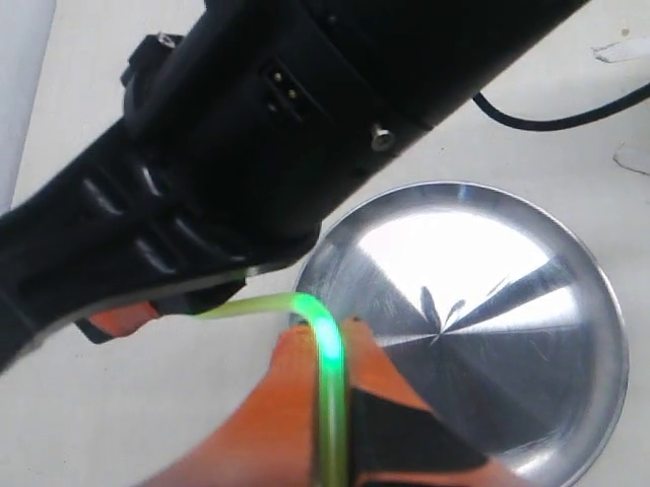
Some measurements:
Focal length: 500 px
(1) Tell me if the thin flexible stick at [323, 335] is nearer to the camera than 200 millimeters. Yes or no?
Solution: yes
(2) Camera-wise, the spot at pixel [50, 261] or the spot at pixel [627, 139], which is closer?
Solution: the spot at pixel [50, 261]
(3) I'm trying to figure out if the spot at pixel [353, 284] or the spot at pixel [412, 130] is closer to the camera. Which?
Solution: the spot at pixel [412, 130]
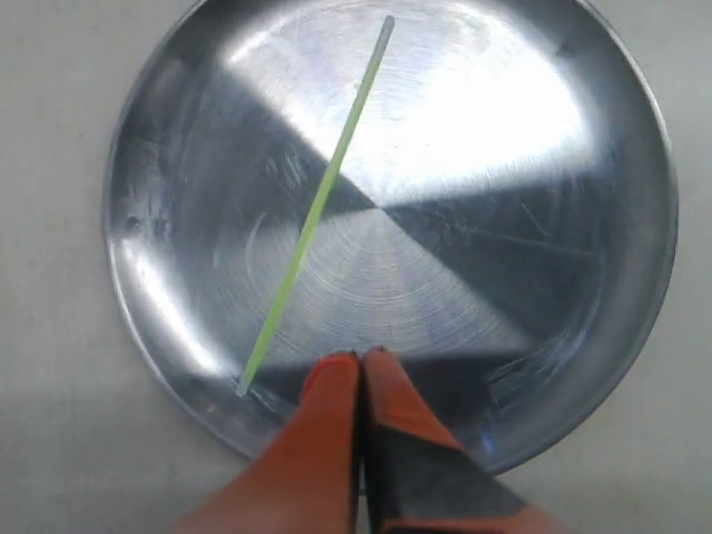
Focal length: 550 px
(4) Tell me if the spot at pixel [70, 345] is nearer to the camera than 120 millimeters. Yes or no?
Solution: no
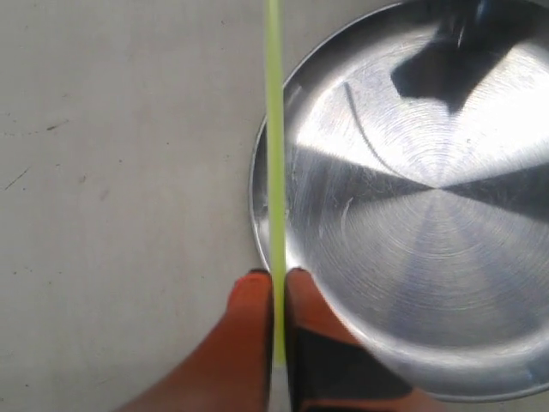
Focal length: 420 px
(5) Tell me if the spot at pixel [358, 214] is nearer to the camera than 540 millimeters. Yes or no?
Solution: yes
